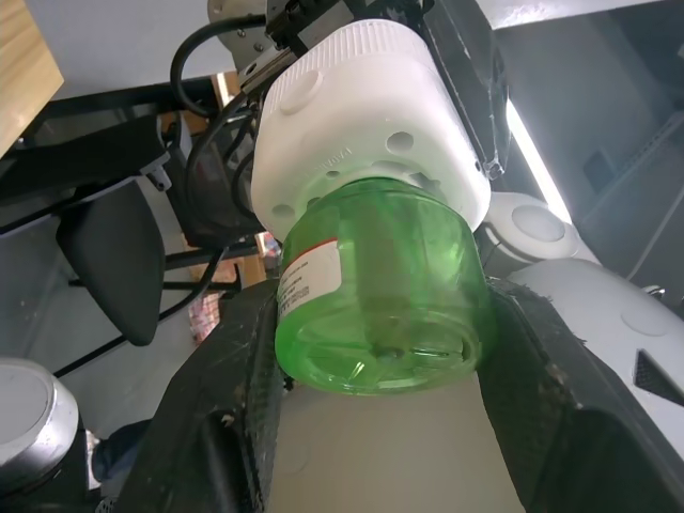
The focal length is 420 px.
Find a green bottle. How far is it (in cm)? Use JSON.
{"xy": [375, 289], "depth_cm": 6.8}
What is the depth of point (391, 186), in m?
0.080
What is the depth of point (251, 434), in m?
0.063
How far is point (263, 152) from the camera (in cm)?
9.9
